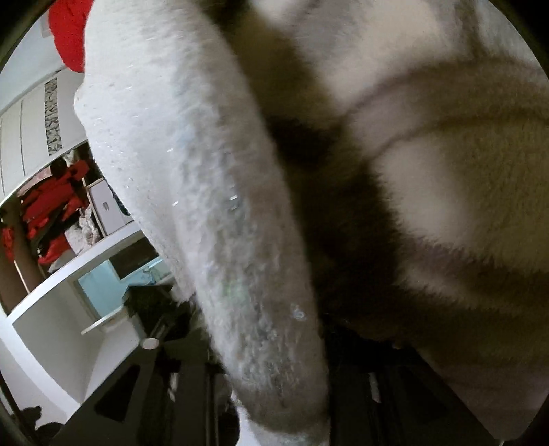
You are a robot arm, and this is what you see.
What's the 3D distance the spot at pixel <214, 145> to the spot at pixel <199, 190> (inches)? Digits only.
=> 0.6
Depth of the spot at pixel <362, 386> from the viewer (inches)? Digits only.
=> 2.1
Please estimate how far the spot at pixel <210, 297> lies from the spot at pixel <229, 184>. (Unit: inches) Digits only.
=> 1.4
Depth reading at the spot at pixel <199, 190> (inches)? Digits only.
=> 2.5
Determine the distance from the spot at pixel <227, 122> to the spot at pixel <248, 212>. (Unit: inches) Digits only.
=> 1.2
